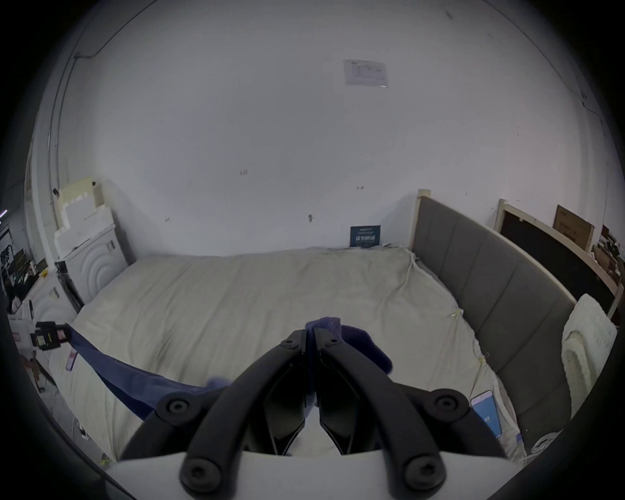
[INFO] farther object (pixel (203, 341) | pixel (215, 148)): Pixel (215, 148)
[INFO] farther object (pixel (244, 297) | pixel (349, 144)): Pixel (349, 144)
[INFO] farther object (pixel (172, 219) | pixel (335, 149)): Pixel (172, 219)
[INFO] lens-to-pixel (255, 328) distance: 557 millimeters
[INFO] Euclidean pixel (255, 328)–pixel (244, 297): 185 millimeters
